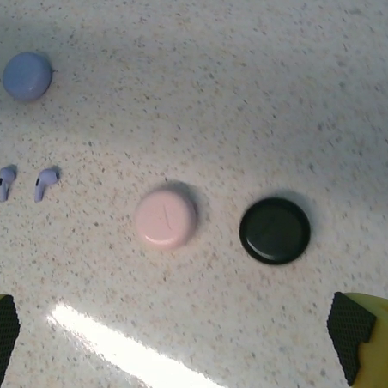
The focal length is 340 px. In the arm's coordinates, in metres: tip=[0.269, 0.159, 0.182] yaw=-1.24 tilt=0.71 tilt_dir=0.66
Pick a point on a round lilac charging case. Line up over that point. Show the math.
Round lilac charging case: at (27, 75)
Spot straight below the gripper: (233, 275)
Offset right in the image ≈ -0.184 m
Offset up in the image ≈ 0.186 m
Image right, in the arm's axes = (cos(yaw), sin(yaw)) = (cos(-1.24), sin(-1.24)) = (0.325, -0.946)
Image up, in the arm's axes = (-sin(yaw), cos(yaw)) = (0.946, 0.325)
Move = offset right × image right + offset up × image up = -0.184 × (0.325, -0.946) + 0.186 × (0.946, 0.325) = (0.116, 0.235) m
Target = tip + move = (0.269, 0.159) + (0.116, 0.235) = (0.385, 0.394) m
Length of the move = √(0.116² + 0.235²) = 0.262 m
Lined up before moving (within 0.02 m)? 0.262 ≥ 0.02, so no
